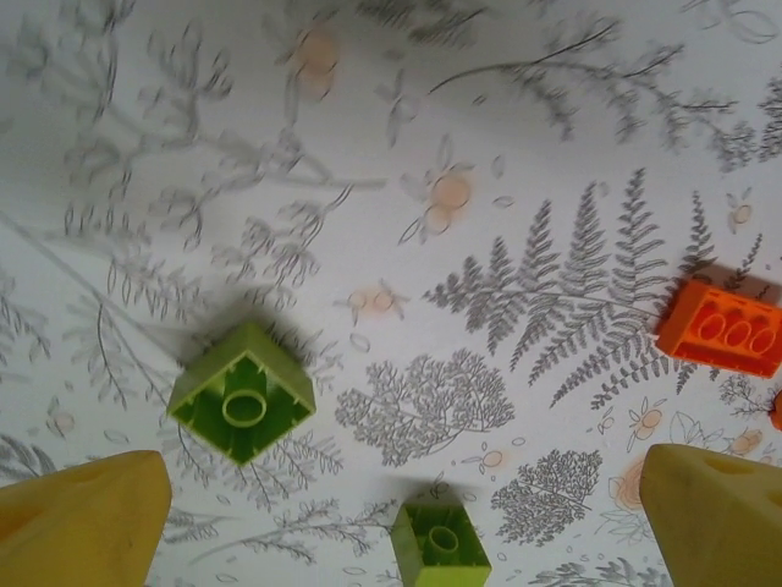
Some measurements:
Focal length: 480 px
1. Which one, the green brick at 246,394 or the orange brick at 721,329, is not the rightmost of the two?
the green brick
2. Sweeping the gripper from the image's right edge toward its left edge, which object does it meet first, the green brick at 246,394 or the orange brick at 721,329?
the orange brick
